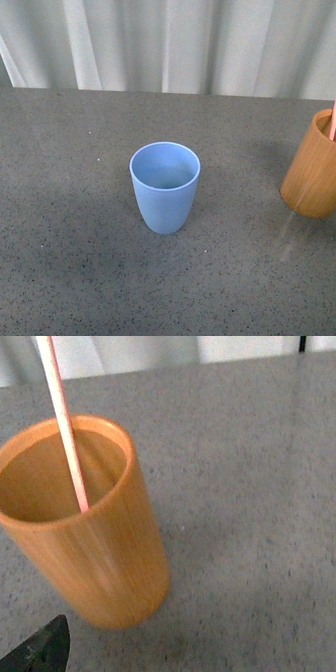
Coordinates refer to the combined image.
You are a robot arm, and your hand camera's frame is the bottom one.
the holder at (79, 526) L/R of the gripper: left
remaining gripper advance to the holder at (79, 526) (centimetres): 8.9
